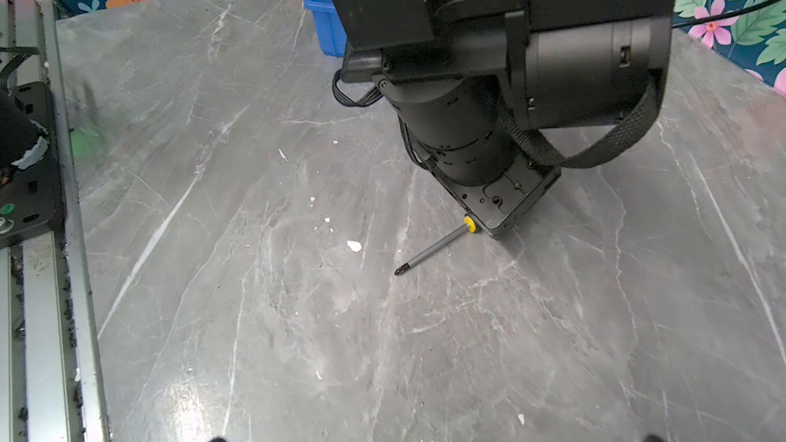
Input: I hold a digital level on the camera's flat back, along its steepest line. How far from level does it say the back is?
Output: Roughly 37 degrees
